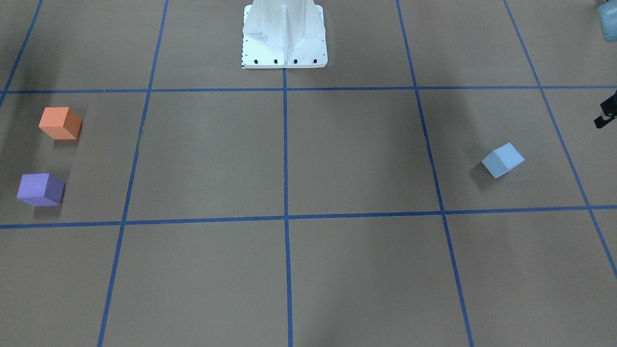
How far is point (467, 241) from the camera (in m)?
0.83
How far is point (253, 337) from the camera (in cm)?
71.9
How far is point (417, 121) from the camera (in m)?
0.97
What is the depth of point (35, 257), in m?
0.77
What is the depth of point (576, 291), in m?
0.79
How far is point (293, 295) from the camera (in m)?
0.75
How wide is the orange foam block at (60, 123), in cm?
9.0
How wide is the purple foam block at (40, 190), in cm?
8.4
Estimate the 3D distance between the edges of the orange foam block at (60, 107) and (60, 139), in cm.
8.5
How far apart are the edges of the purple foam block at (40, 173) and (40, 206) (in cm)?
8.2
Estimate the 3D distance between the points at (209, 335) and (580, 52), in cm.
142.2
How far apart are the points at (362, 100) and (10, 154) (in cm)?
95.5
